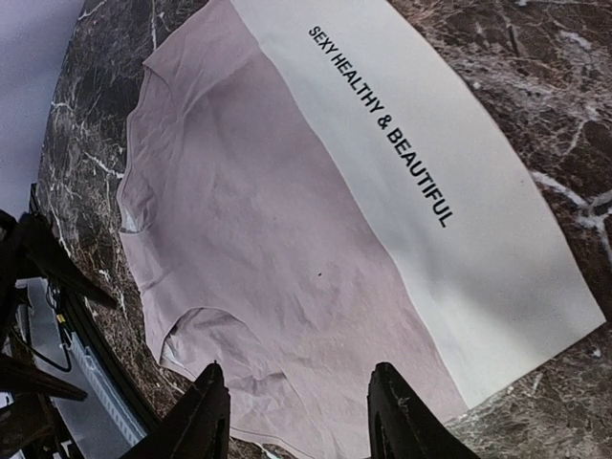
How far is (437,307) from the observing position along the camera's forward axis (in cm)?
13.7

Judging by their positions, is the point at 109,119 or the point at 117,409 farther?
the point at 117,409

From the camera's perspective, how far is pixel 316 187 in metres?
0.168

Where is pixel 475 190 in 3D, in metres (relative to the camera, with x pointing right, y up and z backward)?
(0.077, 0.017, -0.126)

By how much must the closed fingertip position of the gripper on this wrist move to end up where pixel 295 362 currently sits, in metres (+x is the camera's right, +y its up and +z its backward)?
(-0.002, -0.026, -0.088)

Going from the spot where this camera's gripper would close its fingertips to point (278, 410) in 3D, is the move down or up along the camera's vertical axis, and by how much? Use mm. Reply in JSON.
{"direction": "down", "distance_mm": 65}

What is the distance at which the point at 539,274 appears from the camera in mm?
111

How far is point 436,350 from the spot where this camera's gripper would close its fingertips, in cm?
7.9

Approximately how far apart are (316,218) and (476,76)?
0.107m

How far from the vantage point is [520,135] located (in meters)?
0.113

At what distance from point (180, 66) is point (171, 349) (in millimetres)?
233

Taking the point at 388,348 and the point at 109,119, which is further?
the point at 109,119

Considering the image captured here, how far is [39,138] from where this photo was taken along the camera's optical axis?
0.501 meters

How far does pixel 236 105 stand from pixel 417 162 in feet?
0.393

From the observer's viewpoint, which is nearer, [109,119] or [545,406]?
[545,406]

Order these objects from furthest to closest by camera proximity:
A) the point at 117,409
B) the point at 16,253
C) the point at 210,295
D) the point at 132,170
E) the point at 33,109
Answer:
1. the point at 33,109
2. the point at 117,409
3. the point at 132,170
4. the point at 210,295
5. the point at 16,253

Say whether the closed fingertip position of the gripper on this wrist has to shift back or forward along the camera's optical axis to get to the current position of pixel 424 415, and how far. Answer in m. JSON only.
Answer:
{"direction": "back", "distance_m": 0.034}

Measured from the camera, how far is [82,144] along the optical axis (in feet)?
1.143

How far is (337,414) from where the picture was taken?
6.58 inches

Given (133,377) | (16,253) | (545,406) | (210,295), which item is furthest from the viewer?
(133,377)

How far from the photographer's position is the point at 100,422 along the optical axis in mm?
383

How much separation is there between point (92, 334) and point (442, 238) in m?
0.421

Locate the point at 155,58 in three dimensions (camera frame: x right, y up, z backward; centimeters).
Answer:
(-12.9, 15.5, -25.1)

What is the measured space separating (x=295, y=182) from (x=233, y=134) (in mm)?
57

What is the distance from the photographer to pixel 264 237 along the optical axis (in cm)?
18.8

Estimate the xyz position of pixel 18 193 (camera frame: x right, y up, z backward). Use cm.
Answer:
(-60.2, 7.8, -52.8)

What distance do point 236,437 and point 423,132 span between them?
0.795 feet
